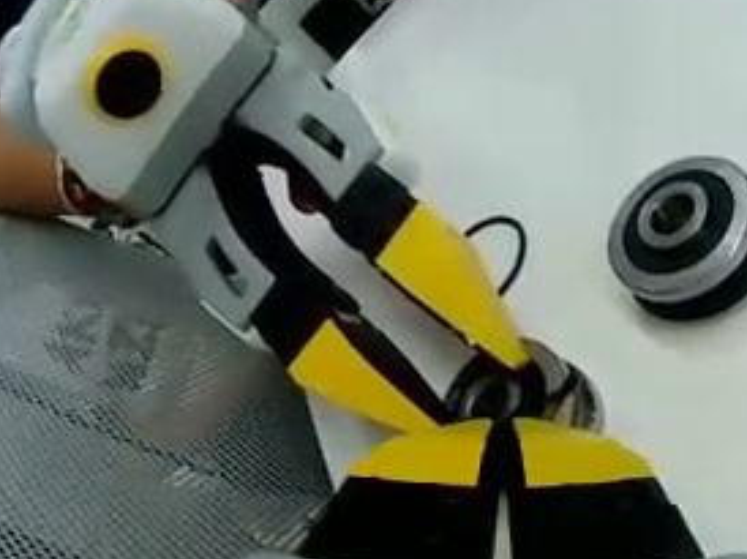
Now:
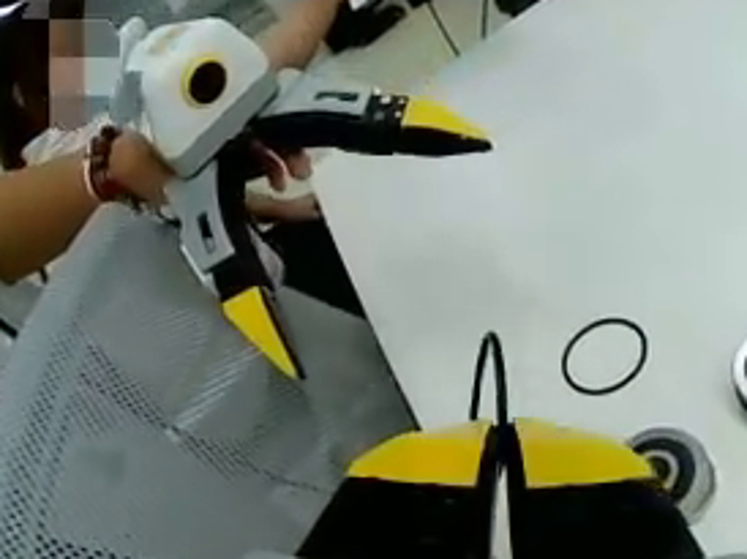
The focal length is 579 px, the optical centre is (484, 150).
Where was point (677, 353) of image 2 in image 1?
[562, 243]
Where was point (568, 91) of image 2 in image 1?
[479, 2]
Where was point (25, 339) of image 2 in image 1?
out of view
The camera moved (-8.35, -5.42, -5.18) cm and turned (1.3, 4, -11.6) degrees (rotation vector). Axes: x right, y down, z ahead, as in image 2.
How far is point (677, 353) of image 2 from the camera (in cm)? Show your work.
Match in image 1: (562, 243)
Lens distortion: too large to triangulate
Depth by eye ≈ 24.5 cm
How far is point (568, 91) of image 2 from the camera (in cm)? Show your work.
Match in image 1: (479, 2)
Lens distortion: small
Without the rotation = (479, 2) rotated by (-1.3, -4, 11.6) degrees = (467, 14)
Parallax in x = 467 - 568 = -101 px
Pixels from centre = 467 - 484 = -17 px
Depth = (focal length × move right - pixels from centre × move ahead) / parallax = (579 × (-8.35) - (-17) × (-5.18)) / (-101) = (-4834.65 - 88.06) / (-101) = -4922.71 / (-101) = 48.7 cm
